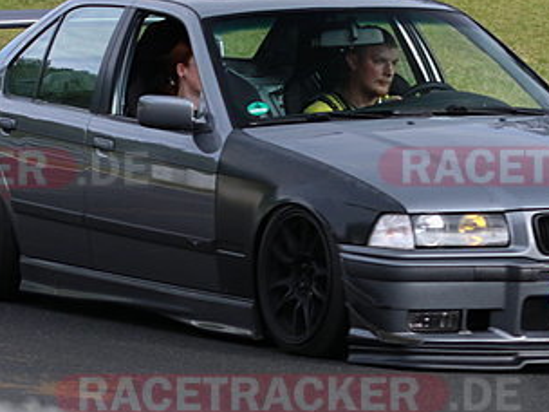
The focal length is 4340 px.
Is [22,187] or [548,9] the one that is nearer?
[22,187]

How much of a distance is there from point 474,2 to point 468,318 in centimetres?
2470

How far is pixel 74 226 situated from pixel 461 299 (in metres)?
3.09

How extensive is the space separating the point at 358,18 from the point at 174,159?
4.51ft

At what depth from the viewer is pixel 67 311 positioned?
1928 centimetres

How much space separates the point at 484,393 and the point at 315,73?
9.86 feet

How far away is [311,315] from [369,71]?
2.25 metres

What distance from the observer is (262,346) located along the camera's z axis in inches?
677

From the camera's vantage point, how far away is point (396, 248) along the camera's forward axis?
1606cm

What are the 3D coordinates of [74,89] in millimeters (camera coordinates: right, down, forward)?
(-888, -518, 19331)

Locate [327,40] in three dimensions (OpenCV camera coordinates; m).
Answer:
(0.23, -0.70, 18.47)

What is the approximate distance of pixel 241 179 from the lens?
17141mm

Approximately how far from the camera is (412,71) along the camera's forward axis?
18.9m

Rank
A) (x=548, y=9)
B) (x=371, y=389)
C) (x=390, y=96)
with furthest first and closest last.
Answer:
(x=548, y=9)
(x=390, y=96)
(x=371, y=389)

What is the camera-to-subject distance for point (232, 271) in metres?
17.2

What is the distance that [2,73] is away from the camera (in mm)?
20364

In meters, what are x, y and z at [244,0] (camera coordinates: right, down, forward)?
(-0.13, -0.89, 18.85)

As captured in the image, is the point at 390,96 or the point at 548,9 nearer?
the point at 390,96

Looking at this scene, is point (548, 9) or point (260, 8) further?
point (548, 9)

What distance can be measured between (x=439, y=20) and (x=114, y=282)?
2.06 m

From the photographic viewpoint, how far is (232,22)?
18455mm

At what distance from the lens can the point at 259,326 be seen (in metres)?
17.0

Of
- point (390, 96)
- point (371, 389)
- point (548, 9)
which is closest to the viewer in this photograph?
point (371, 389)
